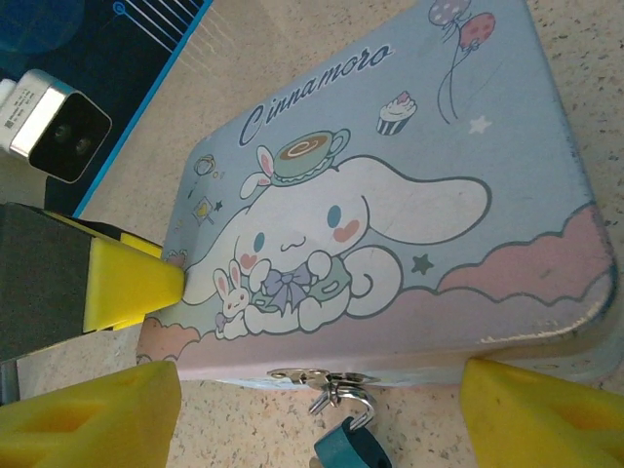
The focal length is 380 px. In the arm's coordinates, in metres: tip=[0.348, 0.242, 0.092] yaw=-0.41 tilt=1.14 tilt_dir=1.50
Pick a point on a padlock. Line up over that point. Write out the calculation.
Padlock: at (347, 449)
Going straight down, the gripper lands at: (443, 417)
Offset right in the image ≈ -0.029 m
Offset up in the image ≈ -0.011 m
Image right, in the arm's axes = (cos(yaw), sin(yaw)) = (cos(-0.41), sin(-0.41)) = (0.917, -0.399)
Image up, in the arm's axes = (-sin(yaw), cos(yaw)) = (0.399, 0.917)
Move = offset right * image right + offset up * image up = -0.029 * (0.917, -0.399) + (-0.011) * (0.399, 0.917) = (-0.031, 0.001) m
Target = tip + move = (0.348, 0.242) + (-0.031, 0.001) = (0.317, 0.243) m
Distance to move = sqrt((-0.031)^2 + 0.001^2) = 0.031 m
Lined up already (within 0.02 m)? 0.031 >= 0.02, so no
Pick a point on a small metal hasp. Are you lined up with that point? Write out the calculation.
Small metal hasp: at (313, 376)
Going straight down, the gripper lands at: (443, 417)
Offset right in the image ≈ -0.019 m
Offset up in the image ≈ 0.008 m
Image right, in the arm's axes = (cos(yaw), sin(yaw)) = (cos(-0.41), sin(-0.41)) = (0.917, -0.399)
Image up, in the arm's axes = (-sin(yaw), cos(yaw)) = (0.399, 0.917)
Move = offset right * image right + offset up * image up = -0.019 * (0.917, -0.399) + 0.008 * (0.399, 0.917) = (-0.014, 0.015) m
Target = tip + move = (0.348, 0.242) + (-0.014, 0.015) = (0.334, 0.257) m
Distance to move = sqrt((-0.014)^2 + 0.015^2) = 0.021 m
Lined up (within 0.02 m)? 0.021 >= 0.02, so no
